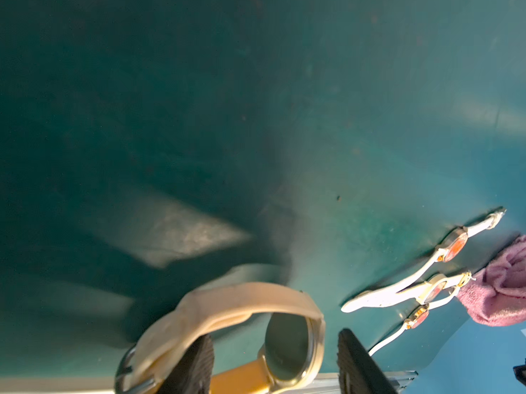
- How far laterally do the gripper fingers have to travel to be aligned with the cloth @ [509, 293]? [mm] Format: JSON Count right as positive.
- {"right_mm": 293}
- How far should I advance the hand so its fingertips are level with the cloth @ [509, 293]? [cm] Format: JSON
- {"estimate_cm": 15.4}
